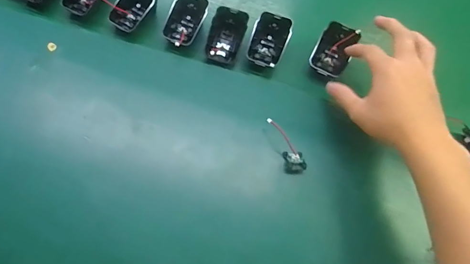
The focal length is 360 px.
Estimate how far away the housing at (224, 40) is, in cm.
47.3
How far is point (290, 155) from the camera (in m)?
0.395
